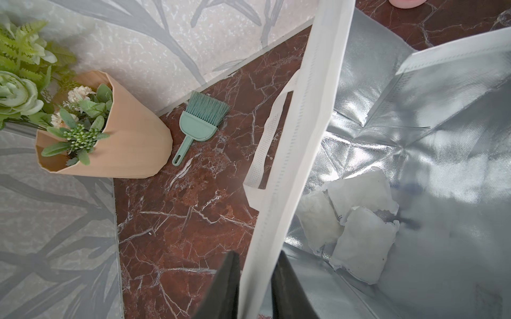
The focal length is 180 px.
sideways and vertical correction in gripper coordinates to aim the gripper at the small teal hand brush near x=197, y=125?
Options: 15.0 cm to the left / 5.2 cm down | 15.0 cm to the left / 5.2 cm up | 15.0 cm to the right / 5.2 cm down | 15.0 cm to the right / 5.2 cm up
15.0 cm to the left / 5.2 cm down
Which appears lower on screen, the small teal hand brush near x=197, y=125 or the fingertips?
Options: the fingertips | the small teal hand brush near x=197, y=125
the fingertips
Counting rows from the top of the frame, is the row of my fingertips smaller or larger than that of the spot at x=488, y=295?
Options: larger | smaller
smaller
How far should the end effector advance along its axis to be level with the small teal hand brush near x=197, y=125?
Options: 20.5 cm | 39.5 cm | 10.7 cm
39.5 cm
